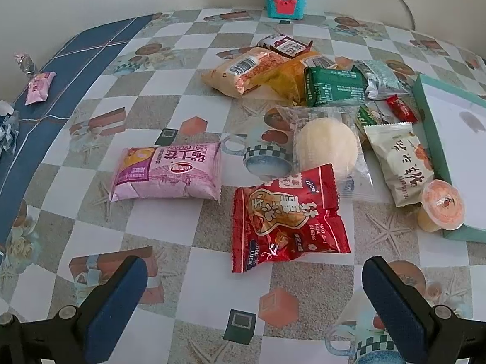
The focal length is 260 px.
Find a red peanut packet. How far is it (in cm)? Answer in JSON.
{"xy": [285, 217], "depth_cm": 16.7}
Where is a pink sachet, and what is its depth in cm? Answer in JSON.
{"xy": [186, 170], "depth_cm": 19.7}
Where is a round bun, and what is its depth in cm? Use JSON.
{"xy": [324, 141], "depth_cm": 20.0}
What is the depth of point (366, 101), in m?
0.285
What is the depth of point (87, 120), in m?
0.289
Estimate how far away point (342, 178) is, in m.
0.209
